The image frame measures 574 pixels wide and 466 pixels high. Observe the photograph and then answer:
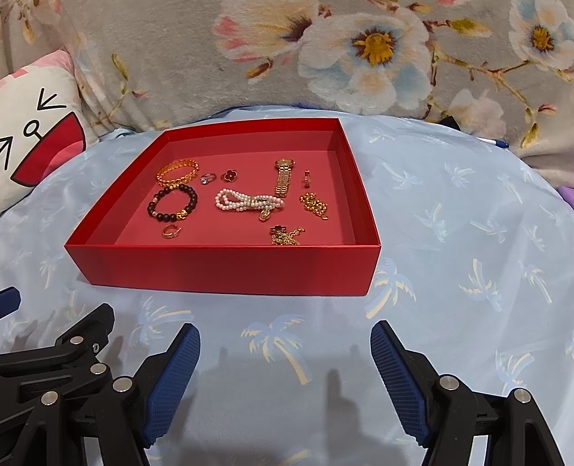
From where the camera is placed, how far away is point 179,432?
118 millimetres

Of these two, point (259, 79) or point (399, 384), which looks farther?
point (259, 79)

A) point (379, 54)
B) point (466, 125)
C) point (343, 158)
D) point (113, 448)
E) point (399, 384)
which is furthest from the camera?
point (466, 125)

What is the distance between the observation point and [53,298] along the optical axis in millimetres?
189

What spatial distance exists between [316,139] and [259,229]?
17.2 centimetres

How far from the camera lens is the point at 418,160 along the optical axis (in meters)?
0.33

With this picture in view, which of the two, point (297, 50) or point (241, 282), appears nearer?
point (241, 282)

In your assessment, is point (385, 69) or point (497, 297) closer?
point (497, 297)

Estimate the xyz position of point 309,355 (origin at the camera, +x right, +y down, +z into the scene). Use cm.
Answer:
(1.4, 7.5, 15.8)

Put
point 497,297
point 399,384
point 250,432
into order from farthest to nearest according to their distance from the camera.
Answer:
point 497,297 → point 250,432 → point 399,384

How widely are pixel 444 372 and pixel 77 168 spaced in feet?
1.91

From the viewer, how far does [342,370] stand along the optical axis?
14.9cm

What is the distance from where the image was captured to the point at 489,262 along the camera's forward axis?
8.28 inches

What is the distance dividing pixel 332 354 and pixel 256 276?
0.07 m

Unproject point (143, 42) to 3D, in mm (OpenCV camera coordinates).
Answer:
(-263, -365, 379)

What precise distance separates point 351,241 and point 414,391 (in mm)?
172

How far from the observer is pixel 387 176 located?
30.8 centimetres

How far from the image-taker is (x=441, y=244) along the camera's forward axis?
231 mm

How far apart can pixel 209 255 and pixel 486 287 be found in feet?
0.72

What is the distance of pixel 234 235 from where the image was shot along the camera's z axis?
24.8 centimetres

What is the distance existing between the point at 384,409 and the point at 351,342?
0.05m

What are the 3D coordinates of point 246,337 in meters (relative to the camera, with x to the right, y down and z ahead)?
(-0.026, 0.067, 0.170)

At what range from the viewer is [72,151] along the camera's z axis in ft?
1.40
